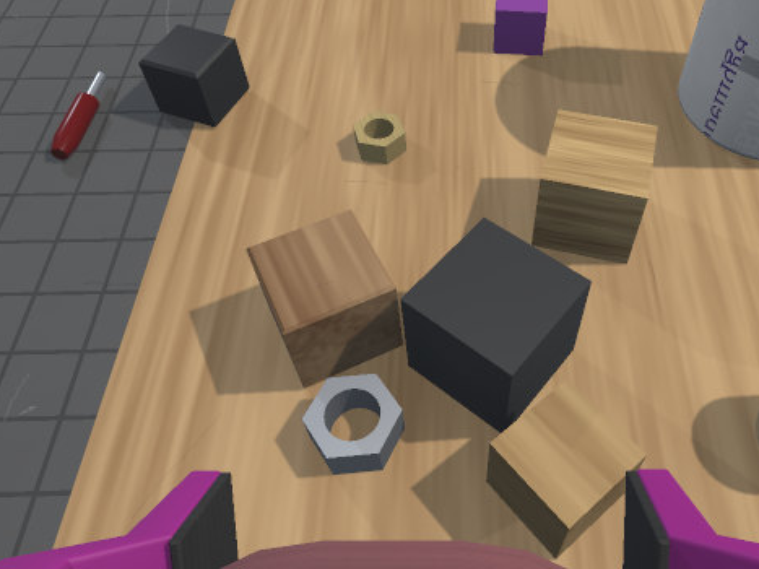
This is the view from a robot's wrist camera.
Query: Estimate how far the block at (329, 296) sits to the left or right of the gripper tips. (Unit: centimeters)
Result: 3.4 cm left.
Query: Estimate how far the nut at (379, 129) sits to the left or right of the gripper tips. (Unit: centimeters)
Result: 3.2 cm left.
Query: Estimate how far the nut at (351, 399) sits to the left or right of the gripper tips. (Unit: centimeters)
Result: 2.9 cm left.
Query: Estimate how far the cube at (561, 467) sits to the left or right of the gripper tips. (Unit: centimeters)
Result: 3.1 cm right.
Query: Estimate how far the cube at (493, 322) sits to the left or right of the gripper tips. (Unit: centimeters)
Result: 1.4 cm right.
